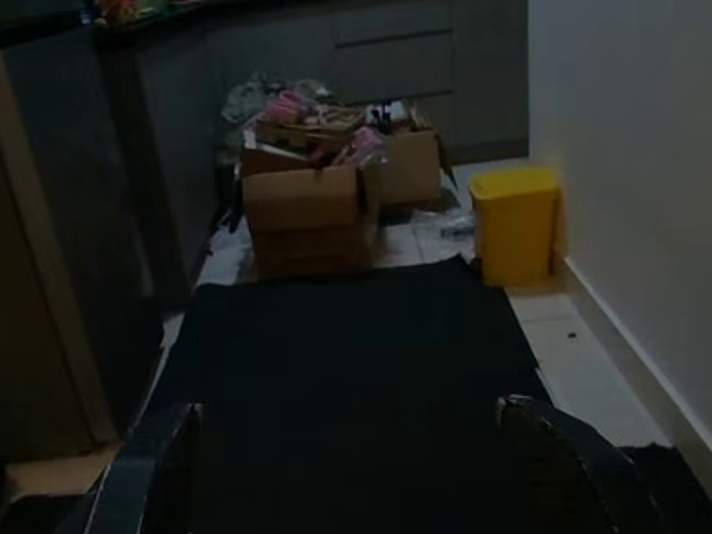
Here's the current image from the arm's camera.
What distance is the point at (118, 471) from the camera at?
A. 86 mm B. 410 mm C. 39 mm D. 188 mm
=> A
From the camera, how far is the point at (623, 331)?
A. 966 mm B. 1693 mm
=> B
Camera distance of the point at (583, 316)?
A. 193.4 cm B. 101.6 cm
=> A
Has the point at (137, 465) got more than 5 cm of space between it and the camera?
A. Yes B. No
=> A
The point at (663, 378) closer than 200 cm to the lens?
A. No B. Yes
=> B
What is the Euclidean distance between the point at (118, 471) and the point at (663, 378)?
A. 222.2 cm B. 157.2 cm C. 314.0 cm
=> B
